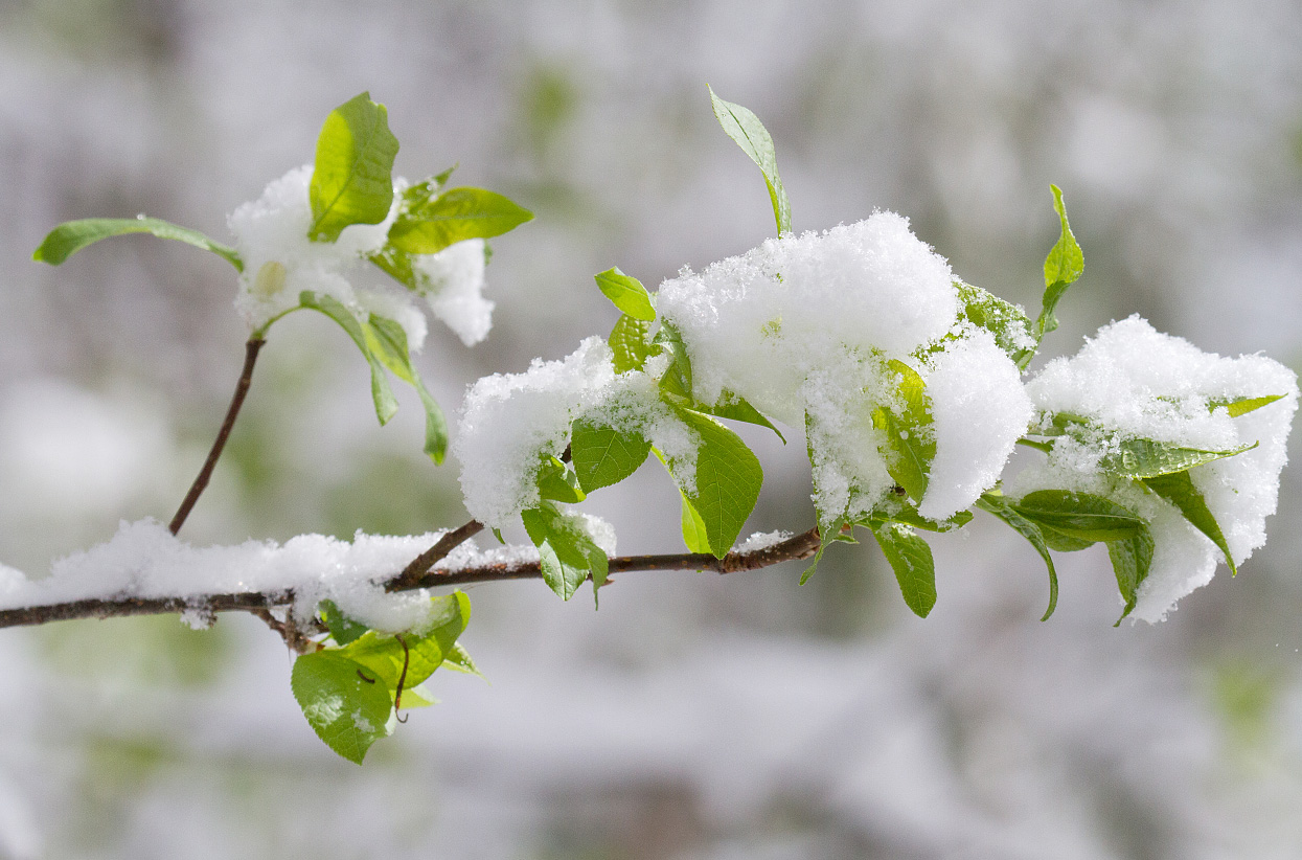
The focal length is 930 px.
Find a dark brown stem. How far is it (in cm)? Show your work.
Pixel: (221, 436)
Edge pixels: (174, 534), (261, 340)
Size in the image = sqrt((261 - 174)**2 + (534 - 340)**2) = 213 px
Real size ~ 5.1 cm
Distance from the camera = focal length * real size / size in the image = 930 * 5.1 / 213 = 22.3 cm
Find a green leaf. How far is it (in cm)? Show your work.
Pixel: (122, 226)
Edge pixels: (47, 236), (234, 249)
Size in the image = sqrt((234 - 47)**2 + (249 - 236)**2) = 187 px
Real size ~ 4.1 cm
Distance from the camera = focal length * real size / size in the image = 930 * 4.1 / 187 = 20.4 cm
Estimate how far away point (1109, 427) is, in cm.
16.7
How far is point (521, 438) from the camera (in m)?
0.17
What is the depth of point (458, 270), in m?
0.25
